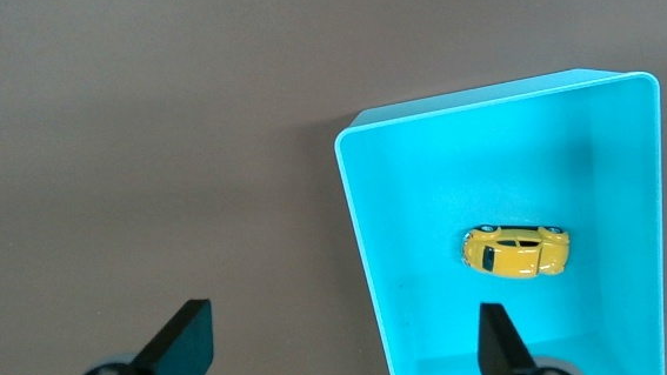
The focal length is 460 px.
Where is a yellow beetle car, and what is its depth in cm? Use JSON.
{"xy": [519, 252], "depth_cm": 44.2}
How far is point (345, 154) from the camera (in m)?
0.354
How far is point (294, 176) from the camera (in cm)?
45.6
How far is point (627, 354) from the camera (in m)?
0.448
